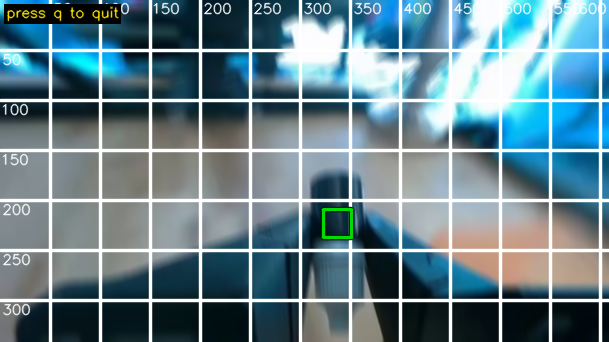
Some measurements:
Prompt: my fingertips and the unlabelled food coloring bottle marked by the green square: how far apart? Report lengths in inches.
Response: Around 0.5 inches, I'd say.

